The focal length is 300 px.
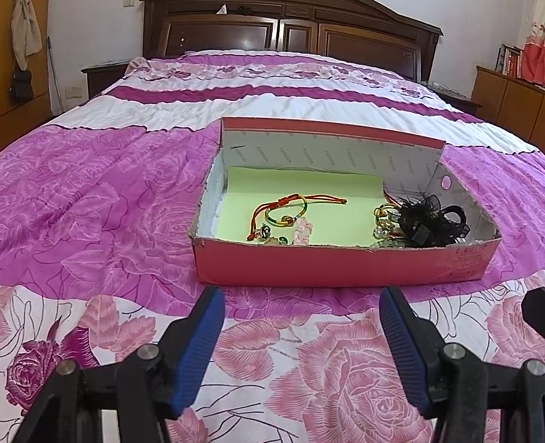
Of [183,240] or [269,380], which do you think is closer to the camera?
[269,380]

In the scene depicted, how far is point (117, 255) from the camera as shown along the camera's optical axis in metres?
0.24

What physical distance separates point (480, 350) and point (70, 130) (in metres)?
0.72

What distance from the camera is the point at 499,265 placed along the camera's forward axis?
25.3 centimetres

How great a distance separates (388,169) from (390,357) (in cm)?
23.7

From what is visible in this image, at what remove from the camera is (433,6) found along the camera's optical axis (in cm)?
151.5

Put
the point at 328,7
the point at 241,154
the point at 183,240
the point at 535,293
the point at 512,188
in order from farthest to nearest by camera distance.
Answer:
the point at 328,7, the point at 512,188, the point at 241,154, the point at 183,240, the point at 535,293

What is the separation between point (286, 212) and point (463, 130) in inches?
28.10

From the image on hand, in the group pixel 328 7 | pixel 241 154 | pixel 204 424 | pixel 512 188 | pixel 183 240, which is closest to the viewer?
pixel 204 424

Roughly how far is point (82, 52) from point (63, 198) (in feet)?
6.97

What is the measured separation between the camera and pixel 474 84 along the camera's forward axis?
6.054ft

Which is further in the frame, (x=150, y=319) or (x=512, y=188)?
(x=512, y=188)

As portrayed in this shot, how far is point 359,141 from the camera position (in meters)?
0.33

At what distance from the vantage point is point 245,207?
32.3 centimetres

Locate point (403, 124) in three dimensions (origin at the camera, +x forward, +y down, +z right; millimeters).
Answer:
(680, -248, 328)

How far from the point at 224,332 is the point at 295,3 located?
199.3 centimetres

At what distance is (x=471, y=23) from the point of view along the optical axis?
154.9 centimetres

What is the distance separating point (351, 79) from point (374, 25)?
2.864 ft

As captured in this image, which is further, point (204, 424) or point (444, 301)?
point (444, 301)

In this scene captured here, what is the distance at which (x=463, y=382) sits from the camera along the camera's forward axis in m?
0.05

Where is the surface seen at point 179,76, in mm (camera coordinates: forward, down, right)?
(1073, -579, -388)

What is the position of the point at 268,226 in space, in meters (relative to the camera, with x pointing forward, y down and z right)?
(0.295, 0.004, -0.004)

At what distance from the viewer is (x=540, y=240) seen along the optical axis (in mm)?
288
